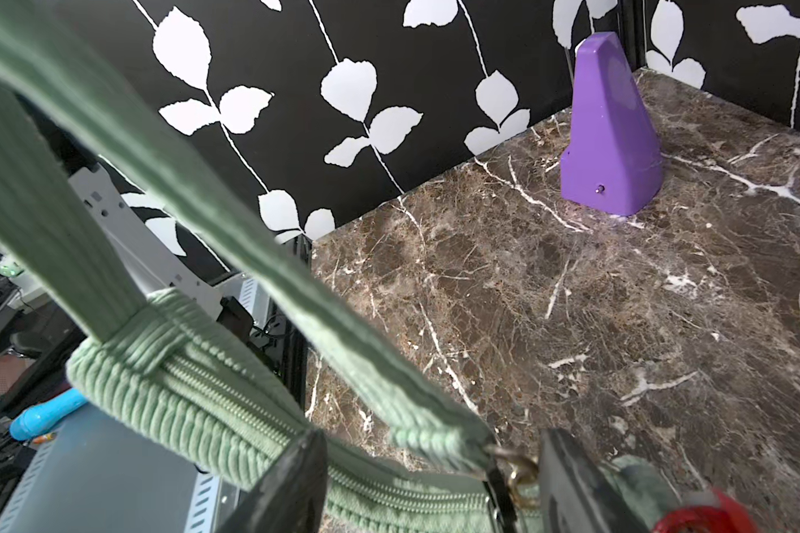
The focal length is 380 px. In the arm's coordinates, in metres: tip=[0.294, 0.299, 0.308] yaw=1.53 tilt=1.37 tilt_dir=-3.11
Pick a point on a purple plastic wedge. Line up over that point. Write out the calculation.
Purple plastic wedge: pixel (609, 136)
Going straight down, the gripper lands: below the picture
Gap right in the picture: about 0.158 m
Gap up in the picture: about 0.362 m
Picture right, in the arm's axes = (cos(yaw), sin(yaw)) = (cos(1.53), sin(1.53)) = (0.041, 0.999)
Picture up, in the arm's axes = (-sin(yaw), cos(yaw)) = (-0.999, 0.041)
Move = gap right * picture right + gap up * picture up = 0.158 * (0.041, 0.999) + 0.362 * (-0.999, 0.041) = (-0.355, 0.173) m
New position = tip + move = (0.294, 0.299) + (-0.355, 0.173) = (-0.061, 0.472) m
Length of the move = sqrt((-0.355)^2 + 0.173^2) = 0.395 m
Already lined up (within 0.02 m)? 0.395 >= 0.02, so no
